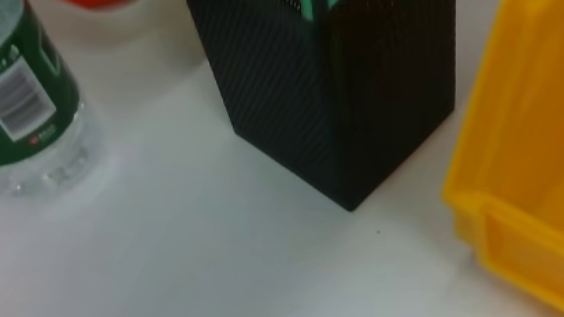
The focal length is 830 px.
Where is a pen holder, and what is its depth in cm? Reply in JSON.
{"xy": [333, 86], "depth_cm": 27.9}
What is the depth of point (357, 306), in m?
0.320
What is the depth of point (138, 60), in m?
0.397
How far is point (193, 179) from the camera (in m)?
0.358
